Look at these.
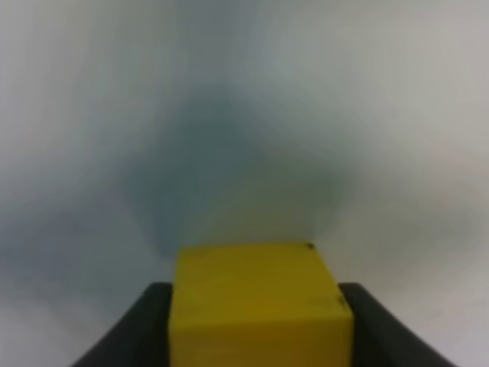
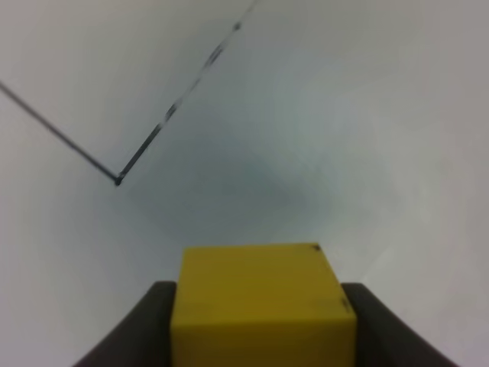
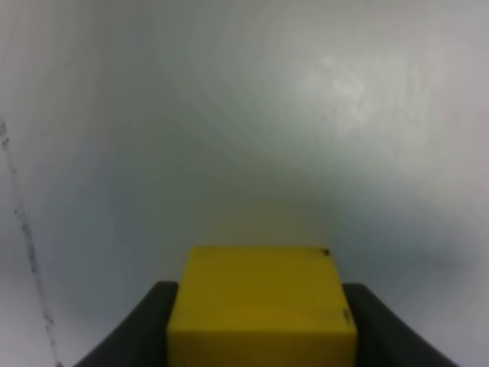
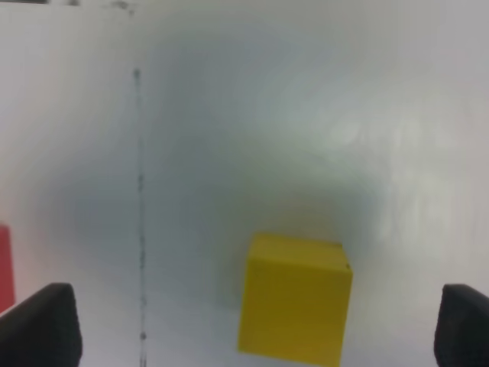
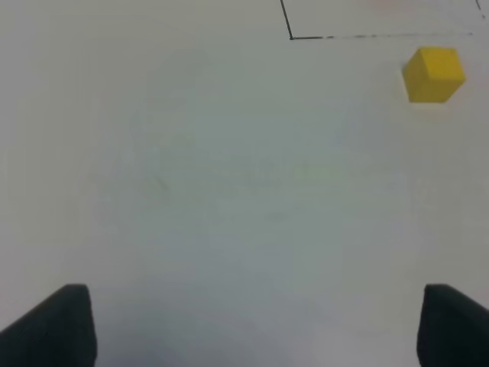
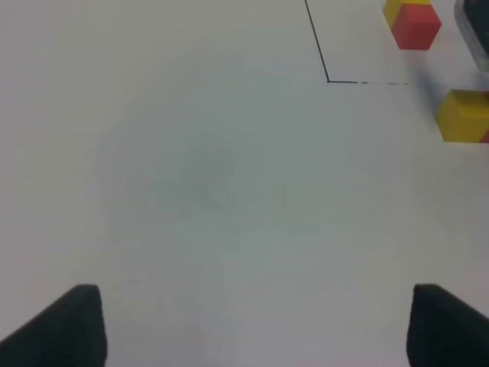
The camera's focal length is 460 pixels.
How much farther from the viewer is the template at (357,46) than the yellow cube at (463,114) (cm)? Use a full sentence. Taking the yellow cube at (463,114) as the reference, the template at (357,46) is farther away by 11.0 centimetres.
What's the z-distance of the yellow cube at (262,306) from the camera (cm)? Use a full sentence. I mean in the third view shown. Relative to the camera, the yellow cube at (262,306) sits at a depth of 10.9 centimetres.
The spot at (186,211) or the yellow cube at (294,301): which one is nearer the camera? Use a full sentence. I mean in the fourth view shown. Looking at the spot at (186,211) and the yellow cube at (294,301), what sits nearer the lens is the yellow cube at (294,301).
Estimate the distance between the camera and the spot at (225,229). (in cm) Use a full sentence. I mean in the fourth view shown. The distance between the lens and the spot at (225,229) is 22.5 centimetres.
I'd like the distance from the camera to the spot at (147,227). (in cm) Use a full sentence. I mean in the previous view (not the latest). The spot at (147,227) is at a depth of 37.5 centimetres.
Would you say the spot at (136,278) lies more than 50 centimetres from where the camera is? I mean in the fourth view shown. no
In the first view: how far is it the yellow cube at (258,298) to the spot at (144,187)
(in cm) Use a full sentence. The 3D distance between the yellow cube at (258,298) and the spot at (144,187) comes to 5.0 centimetres.
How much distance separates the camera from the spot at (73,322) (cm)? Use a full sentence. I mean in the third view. The distance between the lens and the spot at (73,322) is 15.0 centimetres.
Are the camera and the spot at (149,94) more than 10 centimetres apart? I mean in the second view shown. yes
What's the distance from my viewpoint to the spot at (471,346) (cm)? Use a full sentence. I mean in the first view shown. The scene depth at the spot at (471,346) is 16.4 centimetres.
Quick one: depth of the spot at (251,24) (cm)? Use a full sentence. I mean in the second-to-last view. Relative to the camera, the spot at (251,24) sits at a depth of 49.3 centimetres.
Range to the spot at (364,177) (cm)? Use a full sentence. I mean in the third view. The spot at (364,177) is at a depth of 13.3 centimetres.
